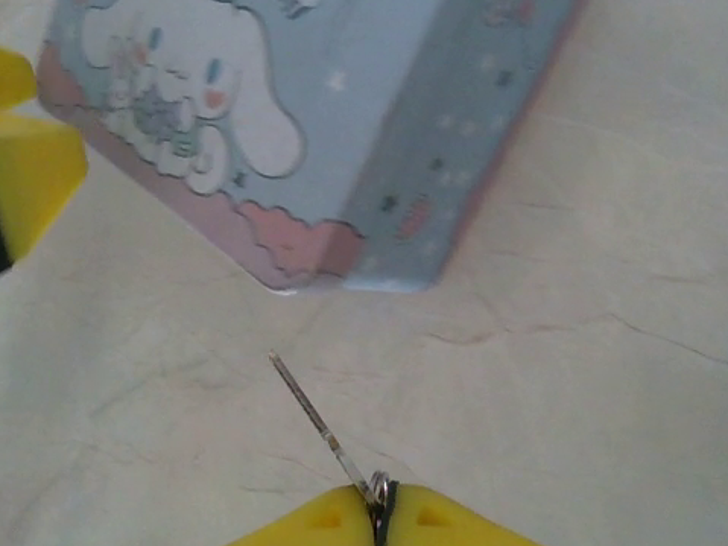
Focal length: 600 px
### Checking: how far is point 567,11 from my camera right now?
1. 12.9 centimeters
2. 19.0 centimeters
2.

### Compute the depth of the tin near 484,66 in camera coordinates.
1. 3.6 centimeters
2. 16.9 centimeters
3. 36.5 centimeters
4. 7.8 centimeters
2.

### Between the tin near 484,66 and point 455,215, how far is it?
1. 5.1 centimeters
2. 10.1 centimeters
1.

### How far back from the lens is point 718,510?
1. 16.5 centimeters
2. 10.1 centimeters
1.

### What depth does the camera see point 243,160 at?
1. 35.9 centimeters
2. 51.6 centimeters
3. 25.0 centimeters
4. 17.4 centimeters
4.

